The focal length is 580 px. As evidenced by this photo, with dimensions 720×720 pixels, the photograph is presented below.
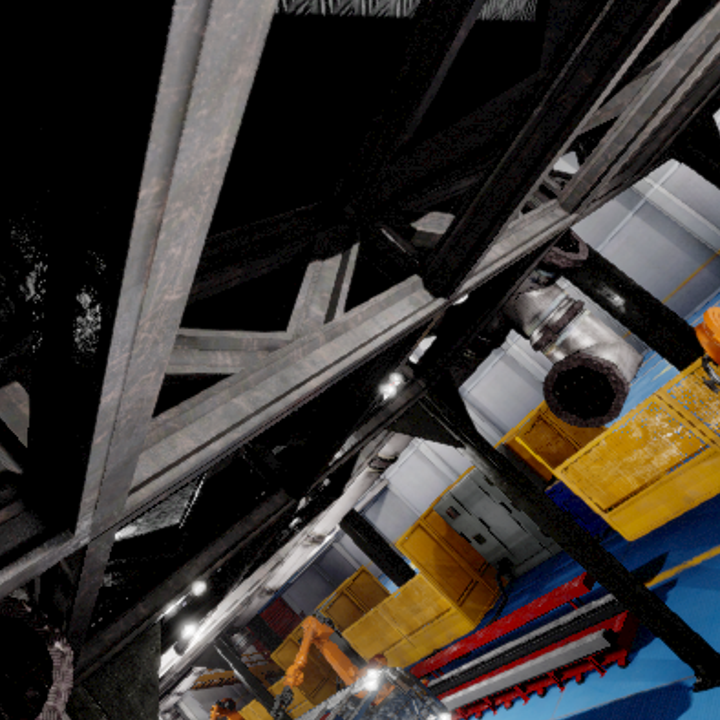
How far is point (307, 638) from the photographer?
9.06 meters

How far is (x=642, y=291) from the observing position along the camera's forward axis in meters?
8.95

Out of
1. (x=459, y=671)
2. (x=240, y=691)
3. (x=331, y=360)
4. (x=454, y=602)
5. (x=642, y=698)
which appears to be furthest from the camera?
(x=240, y=691)

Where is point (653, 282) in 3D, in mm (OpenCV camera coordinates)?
(10622, -2675, 23262)

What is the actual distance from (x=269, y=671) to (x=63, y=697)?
36.5m

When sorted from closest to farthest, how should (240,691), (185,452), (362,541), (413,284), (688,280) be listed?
(185,452) < (413,284) < (362,541) < (688,280) < (240,691)

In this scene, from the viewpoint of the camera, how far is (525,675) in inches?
278

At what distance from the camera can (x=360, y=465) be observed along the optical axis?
6589mm

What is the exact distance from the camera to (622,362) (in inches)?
186

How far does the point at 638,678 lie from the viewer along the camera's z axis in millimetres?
5836

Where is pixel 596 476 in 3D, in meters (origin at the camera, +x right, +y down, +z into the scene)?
(3.46, 1.78, 8.99)

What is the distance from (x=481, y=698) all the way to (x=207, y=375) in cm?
767

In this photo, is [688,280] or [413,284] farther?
[688,280]

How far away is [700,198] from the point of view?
21.6 meters

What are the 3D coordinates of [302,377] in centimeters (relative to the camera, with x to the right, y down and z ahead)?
(-23, 7, 218)

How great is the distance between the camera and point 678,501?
8.45 meters

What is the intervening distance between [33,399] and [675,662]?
6.41 meters

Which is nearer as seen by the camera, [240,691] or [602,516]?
[602,516]

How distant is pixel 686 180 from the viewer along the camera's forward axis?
2167 cm

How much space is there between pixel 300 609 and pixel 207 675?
924 cm

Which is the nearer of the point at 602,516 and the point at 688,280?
the point at 602,516

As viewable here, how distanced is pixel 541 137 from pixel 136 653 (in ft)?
10.7

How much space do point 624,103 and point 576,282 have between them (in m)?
5.27
